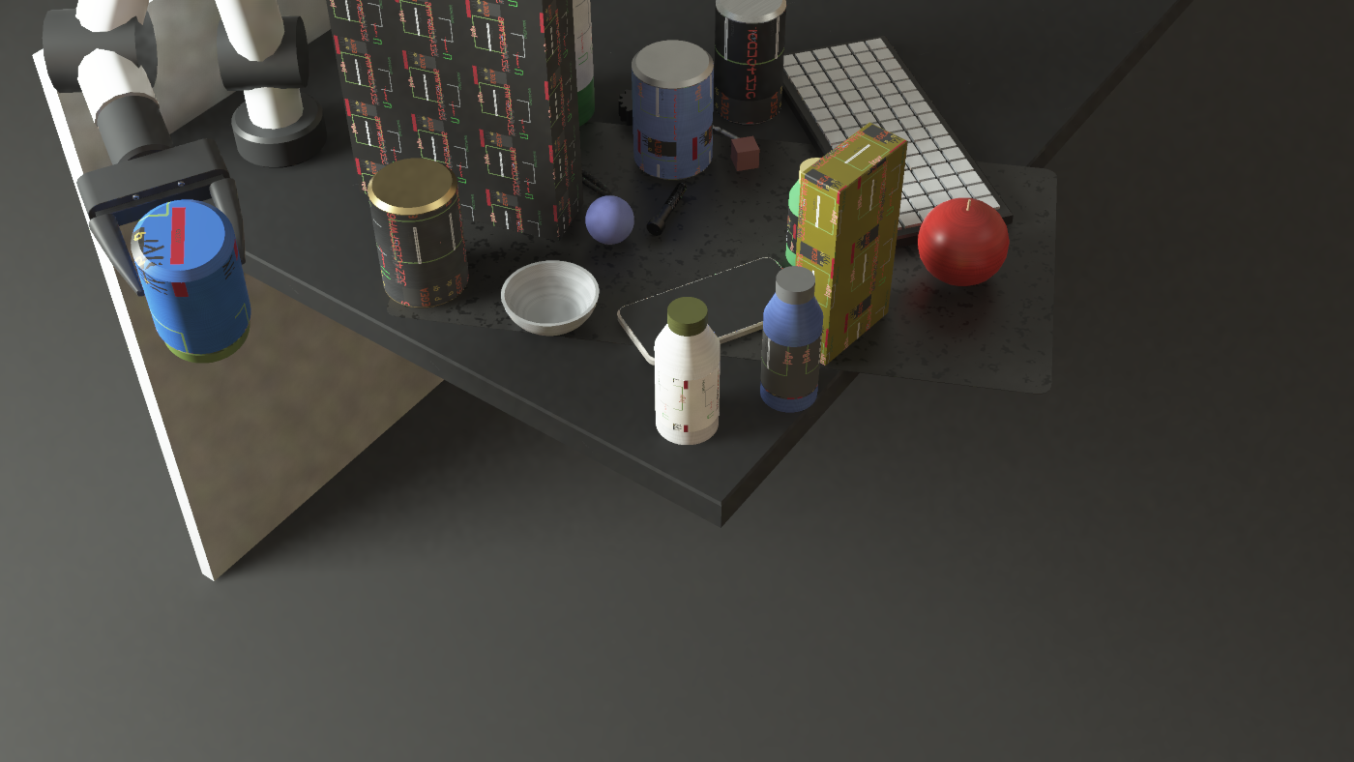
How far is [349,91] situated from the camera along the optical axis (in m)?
1.455

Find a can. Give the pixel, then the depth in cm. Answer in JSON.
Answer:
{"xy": [419, 232], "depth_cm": 136.5}

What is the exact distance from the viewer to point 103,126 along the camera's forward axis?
1.263m

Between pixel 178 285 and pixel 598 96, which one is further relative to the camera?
pixel 598 96

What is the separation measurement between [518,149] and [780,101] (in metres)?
0.306

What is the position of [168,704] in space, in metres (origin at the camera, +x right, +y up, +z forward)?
(-0.569, -0.362, 1.865)

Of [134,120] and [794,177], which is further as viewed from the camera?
[794,177]

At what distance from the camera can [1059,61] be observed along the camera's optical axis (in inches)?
66.42

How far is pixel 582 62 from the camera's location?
5.140 feet

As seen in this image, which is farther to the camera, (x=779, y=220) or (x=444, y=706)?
(x=444, y=706)

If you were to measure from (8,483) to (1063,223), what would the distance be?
1.498 metres

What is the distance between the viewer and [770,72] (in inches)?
61.86

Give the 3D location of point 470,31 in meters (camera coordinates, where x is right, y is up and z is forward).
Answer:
(-0.169, 0.285, 1.361)

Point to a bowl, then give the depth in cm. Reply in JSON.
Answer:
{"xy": [549, 297], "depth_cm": 143.1}

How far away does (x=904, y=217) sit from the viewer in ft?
4.875

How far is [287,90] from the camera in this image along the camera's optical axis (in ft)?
5.031

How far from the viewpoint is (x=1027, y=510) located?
206.3cm

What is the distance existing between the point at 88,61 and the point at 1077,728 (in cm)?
122.8

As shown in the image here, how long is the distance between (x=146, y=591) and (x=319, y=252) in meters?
0.690
